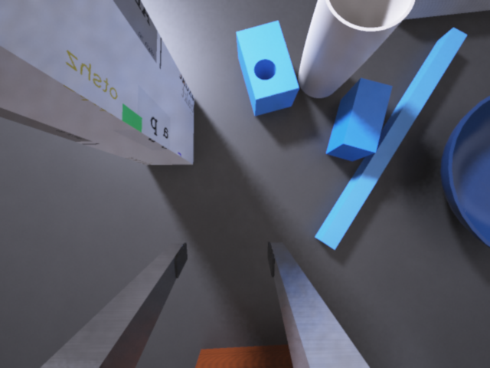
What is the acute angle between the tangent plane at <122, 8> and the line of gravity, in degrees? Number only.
0
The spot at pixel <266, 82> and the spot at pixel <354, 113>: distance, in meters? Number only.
0.084
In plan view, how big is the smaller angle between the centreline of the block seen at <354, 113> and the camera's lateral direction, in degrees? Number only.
73
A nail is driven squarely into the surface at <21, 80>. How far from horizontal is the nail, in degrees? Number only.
0
